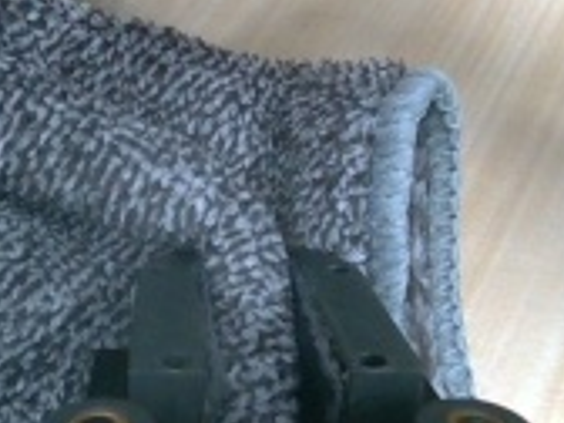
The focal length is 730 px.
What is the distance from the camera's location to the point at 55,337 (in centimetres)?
8.9

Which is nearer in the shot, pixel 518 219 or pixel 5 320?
pixel 5 320

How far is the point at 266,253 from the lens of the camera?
0.10 meters

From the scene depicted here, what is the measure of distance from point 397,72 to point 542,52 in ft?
0.25

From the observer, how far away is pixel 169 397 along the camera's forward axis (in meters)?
0.07

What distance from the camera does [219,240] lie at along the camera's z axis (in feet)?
0.31

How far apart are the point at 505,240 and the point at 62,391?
9.8 centimetres

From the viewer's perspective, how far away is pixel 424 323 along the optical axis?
104mm

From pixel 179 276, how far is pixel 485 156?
0.09 metres

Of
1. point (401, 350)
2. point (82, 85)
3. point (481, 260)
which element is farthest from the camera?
point (481, 260)

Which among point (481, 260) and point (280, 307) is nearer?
point (280, 307)

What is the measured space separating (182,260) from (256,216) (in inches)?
0.46

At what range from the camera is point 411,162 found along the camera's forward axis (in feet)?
0.35

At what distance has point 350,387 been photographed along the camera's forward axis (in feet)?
0.24

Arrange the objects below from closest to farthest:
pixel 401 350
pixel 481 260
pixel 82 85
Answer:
pixel 401 350 < pixel 82 85 < pixel 481 260

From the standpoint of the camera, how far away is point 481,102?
0.17 meters

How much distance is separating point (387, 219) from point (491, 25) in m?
0.10

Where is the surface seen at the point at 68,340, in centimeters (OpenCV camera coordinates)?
(-2.7, 1.7, 8.9)

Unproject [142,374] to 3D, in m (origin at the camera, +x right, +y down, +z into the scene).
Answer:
(-0.014, 0.016, 0.070)

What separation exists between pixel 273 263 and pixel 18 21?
4.8 cm

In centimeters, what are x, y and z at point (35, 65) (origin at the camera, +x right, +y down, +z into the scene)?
(-3.4, -2.0, 9.7)

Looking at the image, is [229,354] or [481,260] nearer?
[229,354]

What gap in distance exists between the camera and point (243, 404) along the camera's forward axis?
8.4 centimetres
